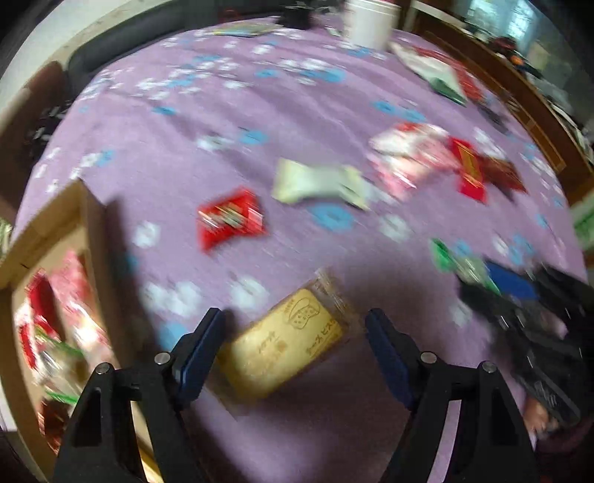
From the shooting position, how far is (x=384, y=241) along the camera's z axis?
0.467 feet

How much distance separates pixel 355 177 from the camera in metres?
0.151

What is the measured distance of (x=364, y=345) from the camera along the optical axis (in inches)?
4.69

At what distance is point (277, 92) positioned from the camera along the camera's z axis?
0.187m

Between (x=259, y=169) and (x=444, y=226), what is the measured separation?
146 mm

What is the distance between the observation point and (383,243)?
0.142 m

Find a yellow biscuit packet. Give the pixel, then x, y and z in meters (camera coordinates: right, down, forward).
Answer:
(286,346), at (-0.004, 0.047, 0.105)

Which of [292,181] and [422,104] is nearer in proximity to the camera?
[292,181]

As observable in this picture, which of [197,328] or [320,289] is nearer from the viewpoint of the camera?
[197,328]

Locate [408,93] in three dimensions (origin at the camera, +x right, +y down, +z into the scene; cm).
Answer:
(14.0, -19.3, 20.7)

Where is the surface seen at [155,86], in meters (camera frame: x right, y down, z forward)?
(-0.191, -0.222, 0.207)

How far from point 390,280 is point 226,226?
0.105 meters

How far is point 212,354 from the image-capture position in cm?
9.1

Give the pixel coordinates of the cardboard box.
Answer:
[41,238]

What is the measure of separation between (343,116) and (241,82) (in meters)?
0.119

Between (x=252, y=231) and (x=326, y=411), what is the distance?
0.114 metres

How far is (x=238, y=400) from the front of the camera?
0.104 meters

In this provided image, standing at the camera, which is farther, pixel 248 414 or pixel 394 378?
pixel 248 414

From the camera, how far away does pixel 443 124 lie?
196 mm
